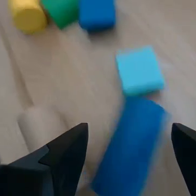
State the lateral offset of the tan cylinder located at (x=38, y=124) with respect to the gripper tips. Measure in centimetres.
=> For the tan cylinder located at (x=38, y=124): 6.1 cm to the left.
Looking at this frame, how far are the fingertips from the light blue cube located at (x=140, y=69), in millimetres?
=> approx 45 mm
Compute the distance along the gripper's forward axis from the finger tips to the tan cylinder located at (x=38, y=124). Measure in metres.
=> It's 0.009 m.
